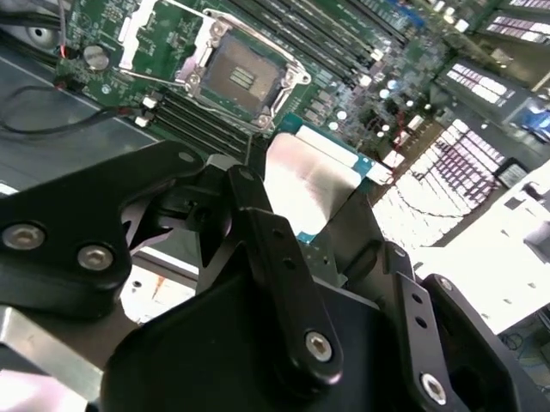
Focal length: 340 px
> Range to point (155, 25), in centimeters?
27.8 cm.
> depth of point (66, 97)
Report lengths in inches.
11.8 in.
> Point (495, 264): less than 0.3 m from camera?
No.
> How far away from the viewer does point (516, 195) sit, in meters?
0.188 m.
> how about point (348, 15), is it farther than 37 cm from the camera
No.
